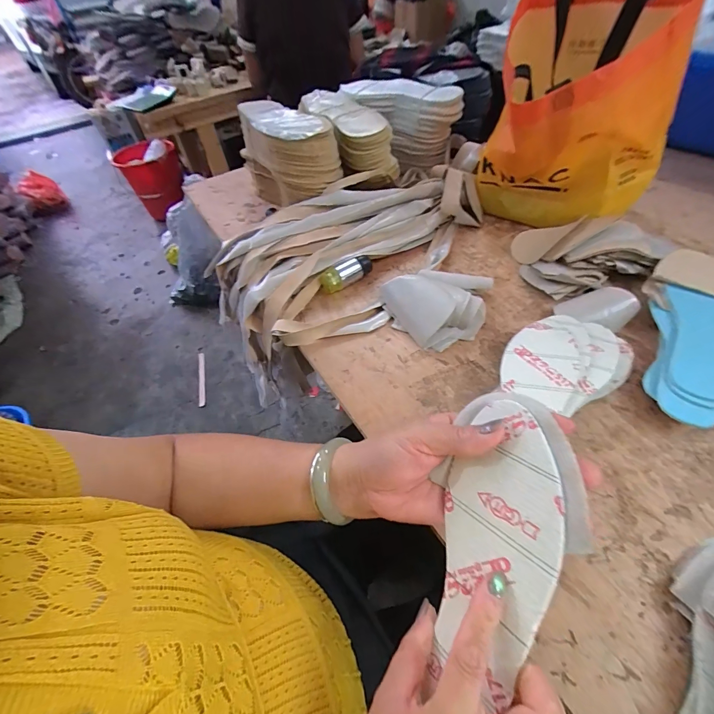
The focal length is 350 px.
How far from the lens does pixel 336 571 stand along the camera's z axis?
0.394 meters

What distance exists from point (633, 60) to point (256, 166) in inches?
22.49

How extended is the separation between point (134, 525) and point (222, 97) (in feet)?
5.414

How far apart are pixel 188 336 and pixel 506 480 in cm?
152.1

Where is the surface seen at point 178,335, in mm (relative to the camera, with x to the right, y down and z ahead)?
(-770, -93, 1521)

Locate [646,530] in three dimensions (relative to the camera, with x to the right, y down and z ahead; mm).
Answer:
(251, 151, 306)

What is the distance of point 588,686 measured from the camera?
248mm

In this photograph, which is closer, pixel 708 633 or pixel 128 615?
pixel 128 615

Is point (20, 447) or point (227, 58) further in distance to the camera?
point (227, 58)

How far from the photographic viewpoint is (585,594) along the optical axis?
0.283 m

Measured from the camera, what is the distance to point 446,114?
64.9 cm

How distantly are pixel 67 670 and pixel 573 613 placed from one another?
0.326 m

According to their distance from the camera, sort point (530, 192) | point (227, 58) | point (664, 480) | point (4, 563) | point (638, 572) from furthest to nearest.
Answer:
point (227, 58) > point (530, 192) > point (664, 480) > point (638, 572) > point (4, 563)

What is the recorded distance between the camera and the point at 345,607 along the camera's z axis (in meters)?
0.369

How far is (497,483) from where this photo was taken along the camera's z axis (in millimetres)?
226

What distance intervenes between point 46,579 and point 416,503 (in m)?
0.209

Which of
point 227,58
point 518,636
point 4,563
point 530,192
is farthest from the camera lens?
point 227,58

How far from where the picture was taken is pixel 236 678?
0.691 ft

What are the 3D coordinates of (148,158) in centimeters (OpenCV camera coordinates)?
(-119.4, -113.1, 201.7)

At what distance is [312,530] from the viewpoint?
0.429 meters

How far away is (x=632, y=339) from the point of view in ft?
1.422

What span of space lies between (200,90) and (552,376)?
5.588ft

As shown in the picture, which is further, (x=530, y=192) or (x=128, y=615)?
(x=530, y=192)
